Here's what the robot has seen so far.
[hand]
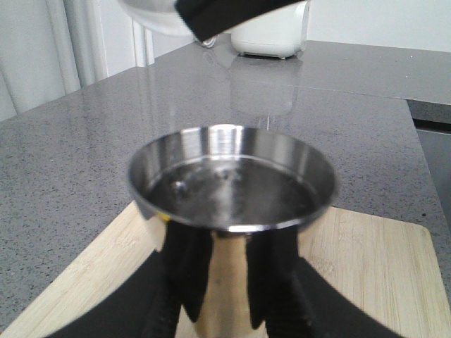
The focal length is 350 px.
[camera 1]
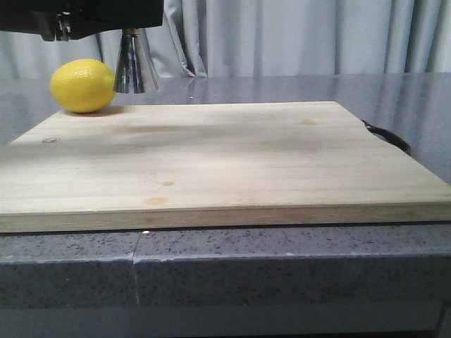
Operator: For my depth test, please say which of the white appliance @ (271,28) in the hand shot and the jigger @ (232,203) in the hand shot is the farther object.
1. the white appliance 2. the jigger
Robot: 1
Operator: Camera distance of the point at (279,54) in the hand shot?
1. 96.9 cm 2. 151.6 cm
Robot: 1
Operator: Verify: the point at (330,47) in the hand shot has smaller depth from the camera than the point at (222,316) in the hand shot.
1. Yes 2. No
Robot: 2
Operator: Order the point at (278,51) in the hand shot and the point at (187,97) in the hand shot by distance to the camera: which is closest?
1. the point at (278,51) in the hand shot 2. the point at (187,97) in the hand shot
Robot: 2
